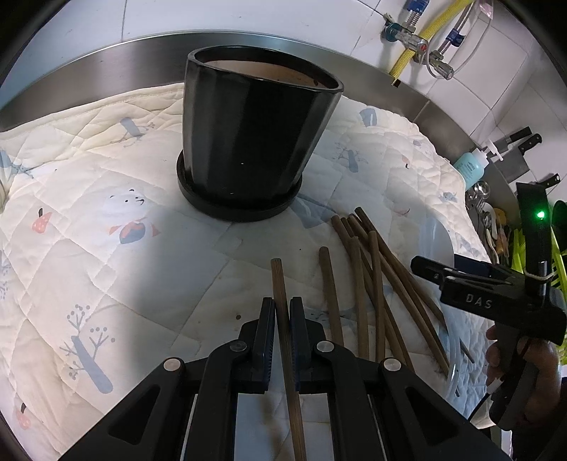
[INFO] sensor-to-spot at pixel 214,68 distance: 7.5 cm
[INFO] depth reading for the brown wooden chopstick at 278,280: 13.5 cm
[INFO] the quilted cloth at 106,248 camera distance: 12.2 cm
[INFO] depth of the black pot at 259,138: 10.9 cm
